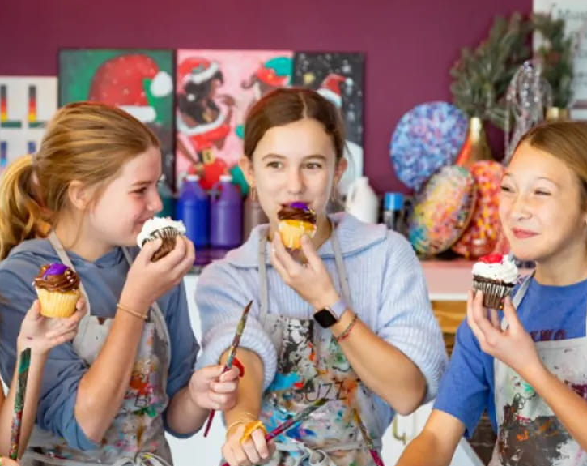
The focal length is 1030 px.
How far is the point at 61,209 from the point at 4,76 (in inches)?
95.0

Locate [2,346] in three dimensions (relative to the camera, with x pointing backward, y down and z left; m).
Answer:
(-1.58, 0.17, 0.45)

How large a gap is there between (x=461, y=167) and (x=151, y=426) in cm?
226

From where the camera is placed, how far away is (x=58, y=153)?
1.67 m

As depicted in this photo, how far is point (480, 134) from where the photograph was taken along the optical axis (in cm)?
388

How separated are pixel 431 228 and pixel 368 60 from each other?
2.58 ft

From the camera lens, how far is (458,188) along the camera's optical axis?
11.7 ft

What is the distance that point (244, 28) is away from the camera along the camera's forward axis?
13.0ft

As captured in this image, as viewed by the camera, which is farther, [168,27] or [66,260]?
[168,27]

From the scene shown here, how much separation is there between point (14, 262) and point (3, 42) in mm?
2521

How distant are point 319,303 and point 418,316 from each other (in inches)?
6.9

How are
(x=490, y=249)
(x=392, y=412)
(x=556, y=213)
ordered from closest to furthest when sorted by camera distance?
(x=556, y=213)
(x=392, y=412)
(x=490, y=249)

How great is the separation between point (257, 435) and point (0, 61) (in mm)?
2920

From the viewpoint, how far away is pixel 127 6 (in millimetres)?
3940

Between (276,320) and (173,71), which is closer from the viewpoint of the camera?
(276,320)

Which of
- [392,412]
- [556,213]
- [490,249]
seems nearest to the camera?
[556,213]

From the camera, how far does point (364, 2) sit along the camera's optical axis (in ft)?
13.1

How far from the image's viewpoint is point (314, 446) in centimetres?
163

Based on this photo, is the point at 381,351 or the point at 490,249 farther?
the point at 490,249

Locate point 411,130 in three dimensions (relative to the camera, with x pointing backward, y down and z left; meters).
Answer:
(-4.01, -0.40, -0.46)

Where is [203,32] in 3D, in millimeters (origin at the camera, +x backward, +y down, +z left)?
(-3972, -766, 345)

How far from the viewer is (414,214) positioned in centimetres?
371

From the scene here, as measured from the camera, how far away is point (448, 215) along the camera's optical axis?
3.58 m
